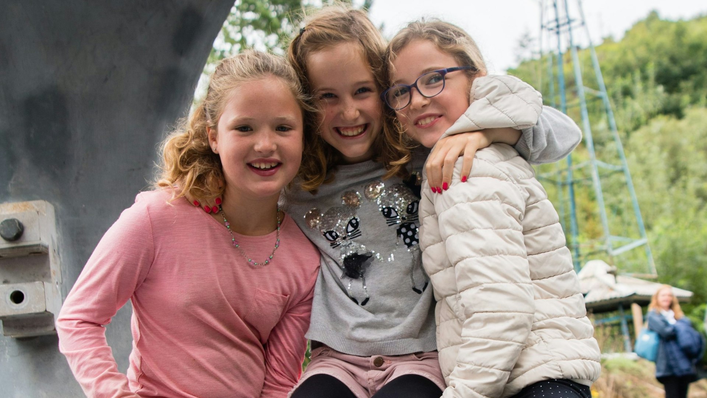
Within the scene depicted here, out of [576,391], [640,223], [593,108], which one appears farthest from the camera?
[593,108]

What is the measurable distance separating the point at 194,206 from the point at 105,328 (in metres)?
0.50

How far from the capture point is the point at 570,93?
27.5 meters

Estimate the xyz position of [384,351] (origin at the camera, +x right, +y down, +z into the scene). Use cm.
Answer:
(9, 47, 190)

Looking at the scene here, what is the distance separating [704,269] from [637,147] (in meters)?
9.42

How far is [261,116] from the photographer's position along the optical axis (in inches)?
75.0

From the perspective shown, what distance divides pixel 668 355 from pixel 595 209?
47.5 feet

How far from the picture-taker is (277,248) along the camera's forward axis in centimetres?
208

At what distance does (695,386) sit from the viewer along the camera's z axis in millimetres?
9930

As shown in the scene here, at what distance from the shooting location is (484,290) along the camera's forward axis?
5.02ft

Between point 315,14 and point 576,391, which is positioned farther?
point 315,14

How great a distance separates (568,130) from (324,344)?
1.08 meters

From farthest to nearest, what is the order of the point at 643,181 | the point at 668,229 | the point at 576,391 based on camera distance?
1. the point at 643,181
2. the point at 668,229
3. the point at 576,391

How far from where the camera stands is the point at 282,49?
239cm

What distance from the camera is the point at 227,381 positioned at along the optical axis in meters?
1.96

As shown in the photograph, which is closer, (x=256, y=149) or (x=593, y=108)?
(x=256, y=149)

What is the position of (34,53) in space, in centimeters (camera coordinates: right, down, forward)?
(-110, -50, 213)

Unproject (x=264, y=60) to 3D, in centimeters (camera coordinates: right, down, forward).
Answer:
(-29, -45, 200)

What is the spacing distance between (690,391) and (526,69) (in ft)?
54.2

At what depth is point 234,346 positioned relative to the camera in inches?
78.7

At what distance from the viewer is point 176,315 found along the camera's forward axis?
1921 mm

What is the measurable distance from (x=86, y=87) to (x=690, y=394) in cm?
1022
